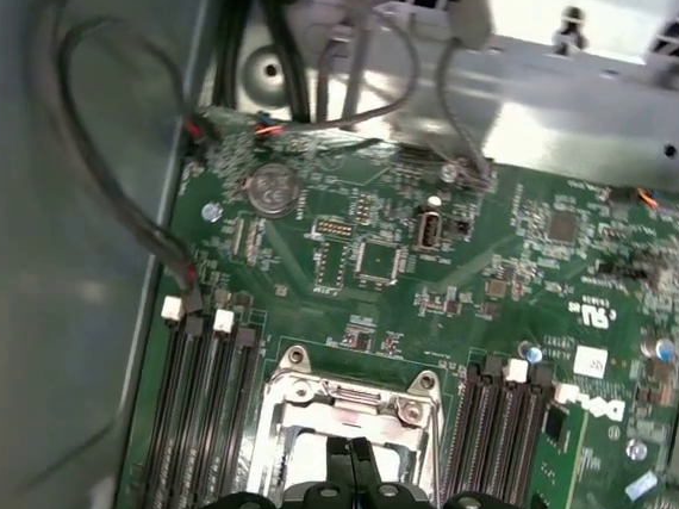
Question: Suppose the green circuit board near (x=487, y=268) and a cup placed at the exact middle of the image trade positions. Which way does the cup travel, left or right? Answer in JSON.
Answer: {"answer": "right"}

Question: If something struck the green circuit board near (x=487, y=268) on its left as seen in the photo, would the green circuit board near (x=487, y=268) move toward the middle or the edge of the frame? Answer in JSON.
Answer: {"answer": "the edge"}

